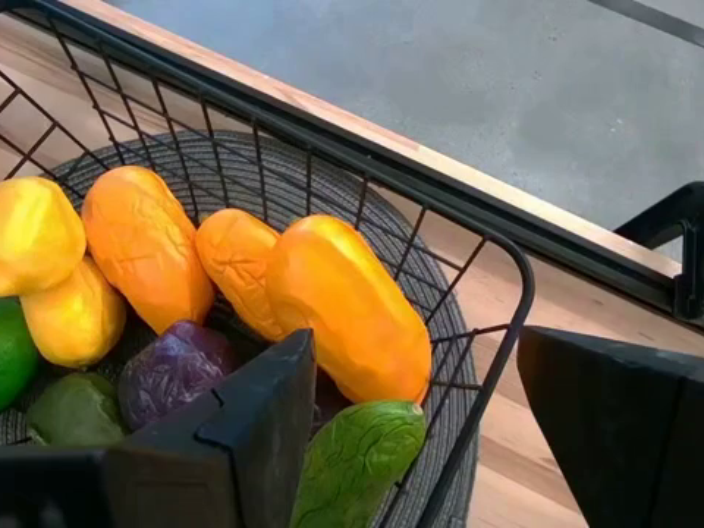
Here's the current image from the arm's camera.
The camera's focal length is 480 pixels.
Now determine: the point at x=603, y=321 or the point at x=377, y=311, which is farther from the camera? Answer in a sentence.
Of the point at x=603, y=321 and the point at x=377, y=311, the camera is farther from the point at x=603, y=321.
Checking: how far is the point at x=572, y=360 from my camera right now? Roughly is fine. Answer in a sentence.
The depth at the point at x=572, y=360 is 8cm.
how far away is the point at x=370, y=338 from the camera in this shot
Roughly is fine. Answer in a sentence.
In this image, the depth of the point at x=370, y=338 is roughly 22cm.
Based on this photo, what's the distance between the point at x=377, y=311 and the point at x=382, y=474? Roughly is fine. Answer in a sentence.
The point at x=382, y=474 lies at a distance from the point at x=377, y=311 of about 7cm.
